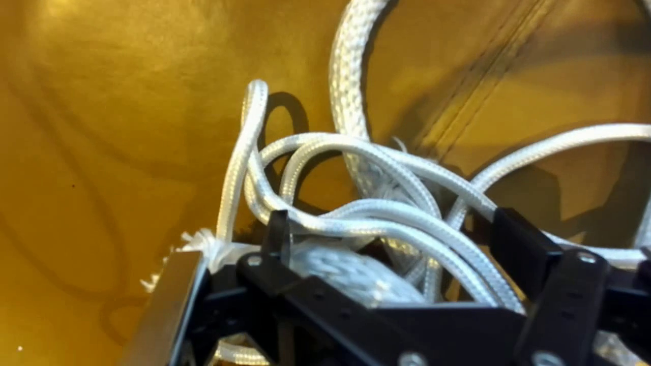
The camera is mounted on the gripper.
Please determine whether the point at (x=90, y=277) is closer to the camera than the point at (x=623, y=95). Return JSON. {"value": false}
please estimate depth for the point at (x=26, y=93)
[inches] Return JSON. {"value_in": 7.2}
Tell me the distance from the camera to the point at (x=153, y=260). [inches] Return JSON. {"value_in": 7.3}
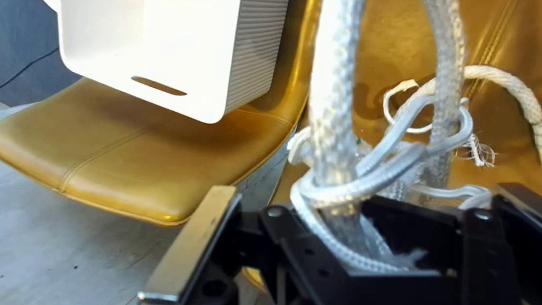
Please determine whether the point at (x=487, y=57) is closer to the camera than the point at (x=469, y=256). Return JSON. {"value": false}
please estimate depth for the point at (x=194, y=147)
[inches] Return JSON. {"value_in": 20.1}
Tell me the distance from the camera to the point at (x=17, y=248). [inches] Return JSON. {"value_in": 21.2}
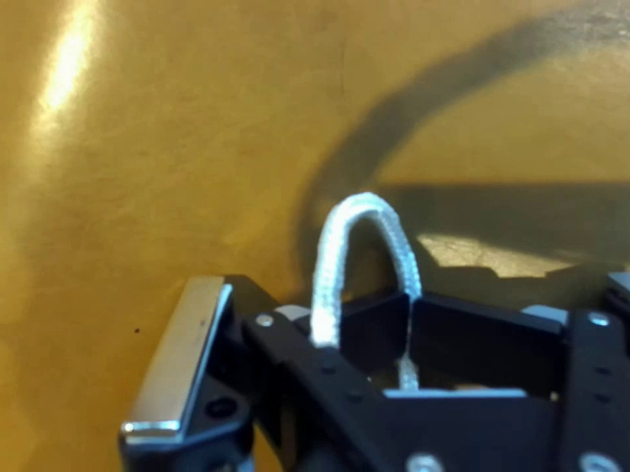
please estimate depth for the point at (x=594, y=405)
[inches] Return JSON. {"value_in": 3.2}
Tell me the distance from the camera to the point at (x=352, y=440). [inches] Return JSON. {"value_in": 2.9}
